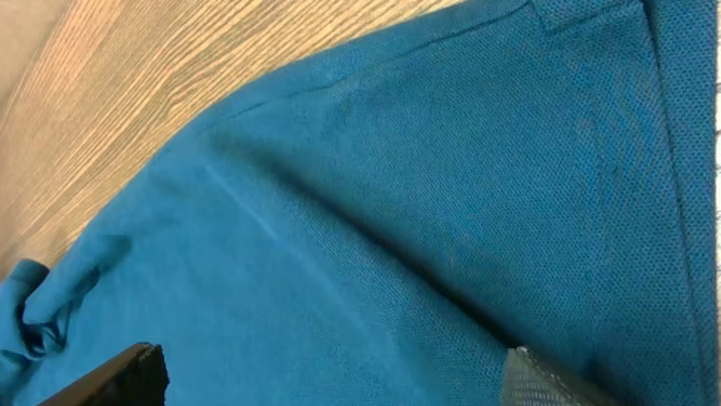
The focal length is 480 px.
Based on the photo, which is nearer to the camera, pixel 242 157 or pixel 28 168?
pixel 242 157

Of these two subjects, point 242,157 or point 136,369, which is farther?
point 242,157

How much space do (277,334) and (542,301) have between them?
12.2cm

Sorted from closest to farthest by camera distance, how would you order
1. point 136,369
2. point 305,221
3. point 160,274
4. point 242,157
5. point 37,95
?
point 136,369, point 305,221, point 242,157, point 160,274, point 37,95

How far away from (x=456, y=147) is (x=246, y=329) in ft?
0.453

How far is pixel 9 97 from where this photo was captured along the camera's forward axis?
498mm

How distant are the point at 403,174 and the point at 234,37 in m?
0.133

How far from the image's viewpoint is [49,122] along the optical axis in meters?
0.417

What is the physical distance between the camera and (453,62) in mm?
164

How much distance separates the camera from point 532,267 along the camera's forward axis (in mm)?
149

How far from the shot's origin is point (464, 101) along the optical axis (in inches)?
6.45

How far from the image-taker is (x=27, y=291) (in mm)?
361

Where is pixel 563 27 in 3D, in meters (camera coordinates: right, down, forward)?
(0.059, -0.051, 0.142)

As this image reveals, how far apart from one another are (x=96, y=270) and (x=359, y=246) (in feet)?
0.776

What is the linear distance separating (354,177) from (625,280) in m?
0.099

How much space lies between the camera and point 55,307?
0.348m

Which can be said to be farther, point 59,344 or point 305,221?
point 59,344

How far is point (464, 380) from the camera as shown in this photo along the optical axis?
0.154m

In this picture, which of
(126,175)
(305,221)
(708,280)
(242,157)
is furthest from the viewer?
(126,175)

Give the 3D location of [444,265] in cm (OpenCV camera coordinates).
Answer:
(2.9, 2.1, 16.7)

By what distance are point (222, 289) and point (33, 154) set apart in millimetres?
324

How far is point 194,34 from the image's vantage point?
272 millimetres

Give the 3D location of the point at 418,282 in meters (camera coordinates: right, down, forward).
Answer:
(0.019, 0.027, 0.166)
